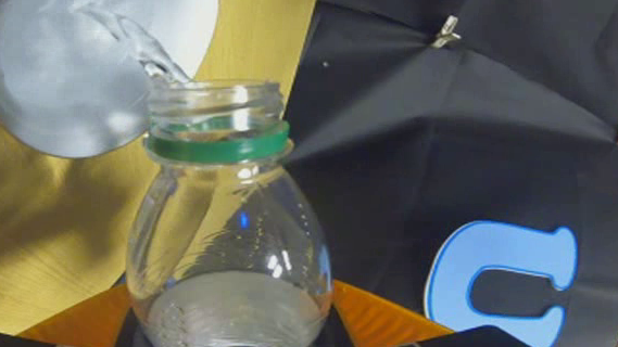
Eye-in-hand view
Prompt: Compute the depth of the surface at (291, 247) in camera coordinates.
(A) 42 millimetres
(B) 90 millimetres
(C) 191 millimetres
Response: B

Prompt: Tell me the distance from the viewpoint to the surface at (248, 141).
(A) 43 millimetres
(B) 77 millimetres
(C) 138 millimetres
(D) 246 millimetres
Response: B

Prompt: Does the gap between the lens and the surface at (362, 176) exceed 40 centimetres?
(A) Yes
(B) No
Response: A

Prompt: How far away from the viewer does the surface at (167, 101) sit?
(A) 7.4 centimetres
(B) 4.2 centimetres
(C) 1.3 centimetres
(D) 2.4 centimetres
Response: A

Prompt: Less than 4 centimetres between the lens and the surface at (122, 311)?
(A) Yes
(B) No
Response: B

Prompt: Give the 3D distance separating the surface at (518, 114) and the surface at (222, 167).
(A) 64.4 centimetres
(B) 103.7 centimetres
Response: A

